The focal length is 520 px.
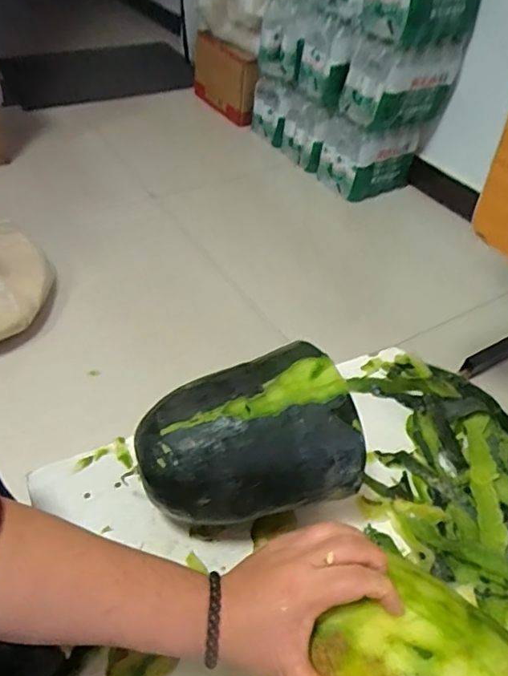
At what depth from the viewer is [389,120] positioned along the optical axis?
4.524 feet

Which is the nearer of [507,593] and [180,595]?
[180,595]

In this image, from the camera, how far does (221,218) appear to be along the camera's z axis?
1.652 meters

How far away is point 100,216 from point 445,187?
3.472 ft

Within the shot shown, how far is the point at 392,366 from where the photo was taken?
0.765 metres

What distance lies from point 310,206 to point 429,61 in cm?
50.5

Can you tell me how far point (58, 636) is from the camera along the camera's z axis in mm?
347

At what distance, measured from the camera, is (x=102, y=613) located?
13.77 inches

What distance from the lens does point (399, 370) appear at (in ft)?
2.498

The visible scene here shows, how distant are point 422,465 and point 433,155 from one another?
3.992 ft

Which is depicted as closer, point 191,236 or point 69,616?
point 69,616

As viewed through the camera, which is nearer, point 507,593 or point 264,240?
point 507,593

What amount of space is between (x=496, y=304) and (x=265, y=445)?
3.192ft

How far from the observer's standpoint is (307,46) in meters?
1.442

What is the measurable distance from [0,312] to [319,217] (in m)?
0.961

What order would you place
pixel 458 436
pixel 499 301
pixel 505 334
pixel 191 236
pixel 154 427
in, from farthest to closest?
pixel 191 236
pixel 499 301
pixel 505 334
pixel 458 436
pixel 154 427

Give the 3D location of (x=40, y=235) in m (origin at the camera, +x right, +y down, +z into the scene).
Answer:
(-0.618, -0.298, 1.474)

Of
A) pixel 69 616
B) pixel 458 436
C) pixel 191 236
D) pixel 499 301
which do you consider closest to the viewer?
pixel 69 616

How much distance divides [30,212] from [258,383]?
1201 millimetres

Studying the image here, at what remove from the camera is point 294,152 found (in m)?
1.642

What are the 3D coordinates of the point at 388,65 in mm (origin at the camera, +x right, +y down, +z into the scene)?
(328, -667, 1276)

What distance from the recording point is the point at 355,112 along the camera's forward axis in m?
1.384

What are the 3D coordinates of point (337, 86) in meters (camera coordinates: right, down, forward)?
(0.227, -0.688, 1.420)
